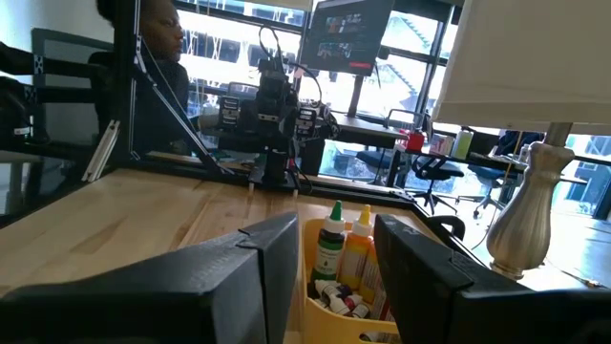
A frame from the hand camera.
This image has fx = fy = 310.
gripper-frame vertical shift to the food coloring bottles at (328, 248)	Down: 17.9 centimeters.
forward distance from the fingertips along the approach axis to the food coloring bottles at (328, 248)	25.2 centimeters.
